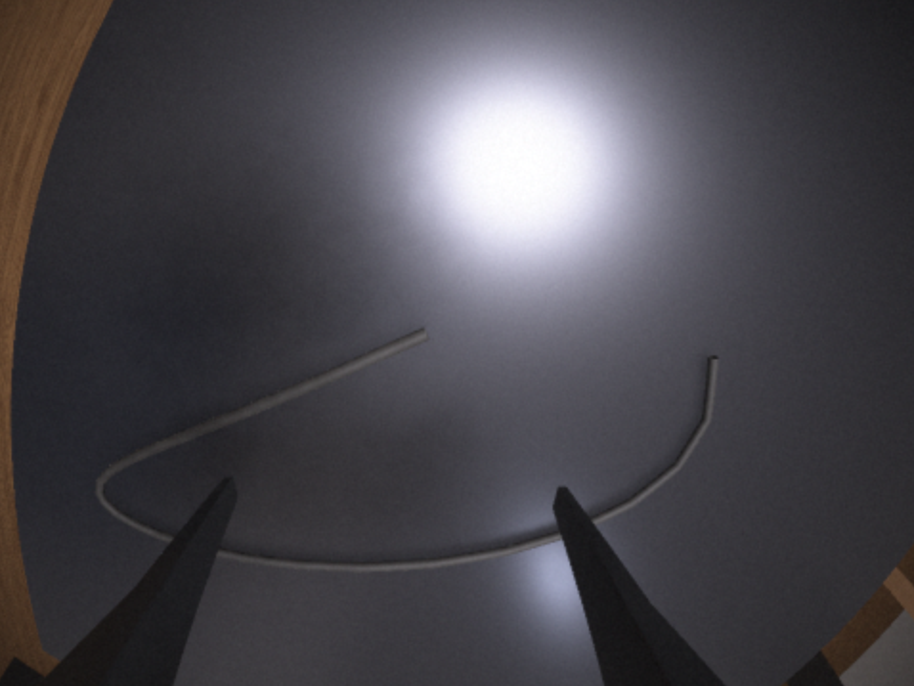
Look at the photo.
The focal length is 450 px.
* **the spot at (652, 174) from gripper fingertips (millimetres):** 148
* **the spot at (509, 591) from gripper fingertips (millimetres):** 145
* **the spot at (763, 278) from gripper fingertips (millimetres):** 184
